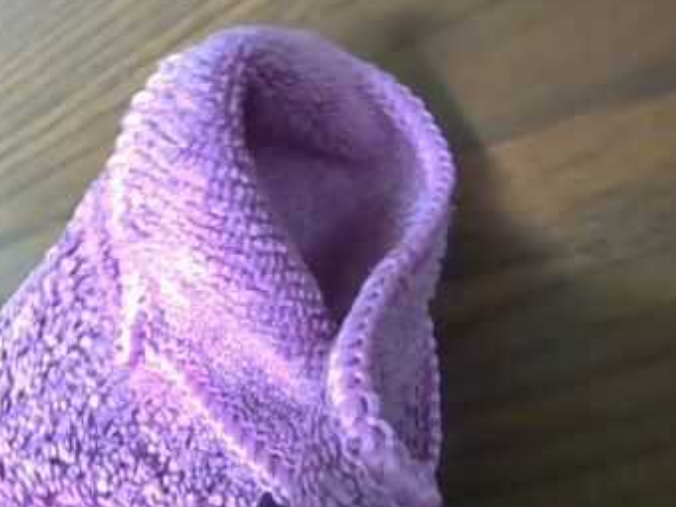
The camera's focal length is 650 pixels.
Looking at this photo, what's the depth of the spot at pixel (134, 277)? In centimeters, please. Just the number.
11.3
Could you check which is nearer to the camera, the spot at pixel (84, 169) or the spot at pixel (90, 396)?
spot at pixel (90, 396)
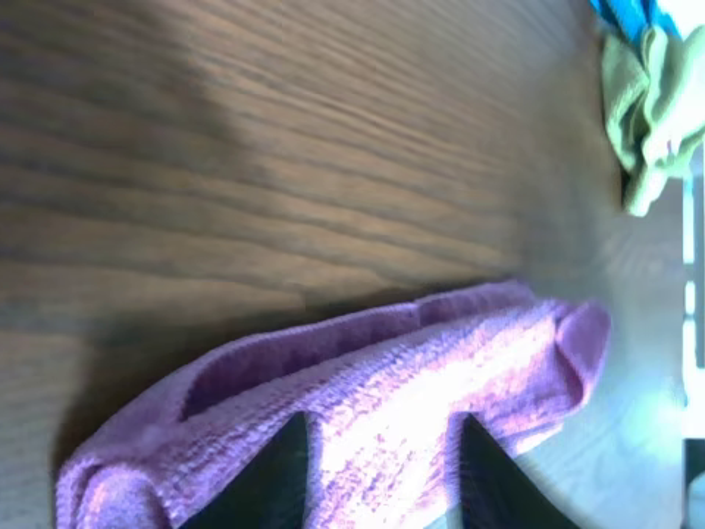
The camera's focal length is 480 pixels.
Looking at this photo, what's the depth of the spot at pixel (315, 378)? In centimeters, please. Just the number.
15.4
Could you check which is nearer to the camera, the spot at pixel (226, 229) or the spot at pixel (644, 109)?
spot at pixel (226, 229)
